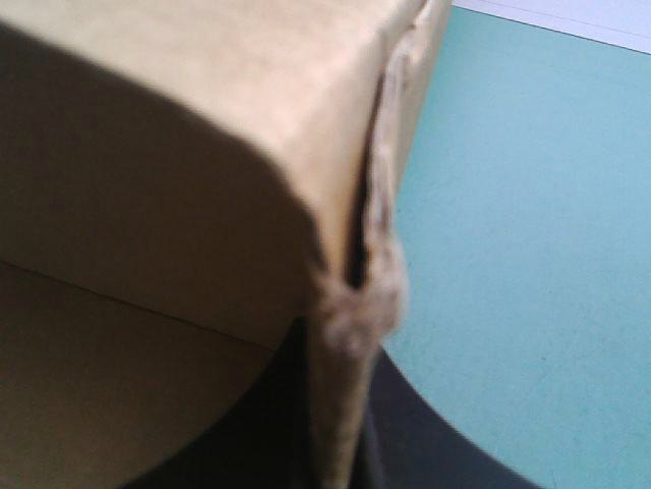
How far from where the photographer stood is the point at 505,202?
310 mm

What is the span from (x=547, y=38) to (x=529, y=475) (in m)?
0.353

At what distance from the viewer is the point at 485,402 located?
0.232 metres

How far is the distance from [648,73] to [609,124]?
0.084 meters

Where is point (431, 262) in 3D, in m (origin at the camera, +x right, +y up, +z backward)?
(0.060, -0.023, -0.279)

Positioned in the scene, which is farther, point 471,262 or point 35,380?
point 471,262

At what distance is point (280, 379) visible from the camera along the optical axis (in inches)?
3.48

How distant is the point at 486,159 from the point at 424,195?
5.6cm

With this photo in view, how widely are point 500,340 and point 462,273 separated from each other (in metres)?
0.041

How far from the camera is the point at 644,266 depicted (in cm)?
28.4

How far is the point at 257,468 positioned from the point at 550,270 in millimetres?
255

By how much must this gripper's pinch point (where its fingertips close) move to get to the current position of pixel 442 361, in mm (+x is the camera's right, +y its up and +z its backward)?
(56, -35, -121)

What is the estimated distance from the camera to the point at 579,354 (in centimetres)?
24.9

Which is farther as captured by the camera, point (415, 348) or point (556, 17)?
point (556, 17)

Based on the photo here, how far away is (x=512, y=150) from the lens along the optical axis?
1.111 ft

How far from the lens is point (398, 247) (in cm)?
27.3

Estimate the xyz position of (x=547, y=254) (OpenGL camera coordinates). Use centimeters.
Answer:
(12.7, -1.9, -28.6)

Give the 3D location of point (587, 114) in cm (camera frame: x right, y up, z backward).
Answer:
(19.0, 7.7, -36.7)

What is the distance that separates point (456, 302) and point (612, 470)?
3.80 inches

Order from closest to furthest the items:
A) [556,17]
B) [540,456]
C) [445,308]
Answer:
[540,456] < [445,308] < [556,17]

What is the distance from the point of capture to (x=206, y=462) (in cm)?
6.4

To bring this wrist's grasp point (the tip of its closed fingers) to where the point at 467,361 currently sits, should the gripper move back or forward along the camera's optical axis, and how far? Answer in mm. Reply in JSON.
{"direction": "forward", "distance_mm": 122}

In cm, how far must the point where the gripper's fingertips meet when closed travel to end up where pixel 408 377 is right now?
12.8

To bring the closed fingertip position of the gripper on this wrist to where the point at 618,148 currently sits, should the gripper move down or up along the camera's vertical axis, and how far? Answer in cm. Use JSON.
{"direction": "up", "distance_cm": 8.2}

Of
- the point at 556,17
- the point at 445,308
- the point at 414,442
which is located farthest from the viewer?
the point at 556,17

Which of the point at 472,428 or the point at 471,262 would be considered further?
the point at 471,262

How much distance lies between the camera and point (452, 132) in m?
0.348
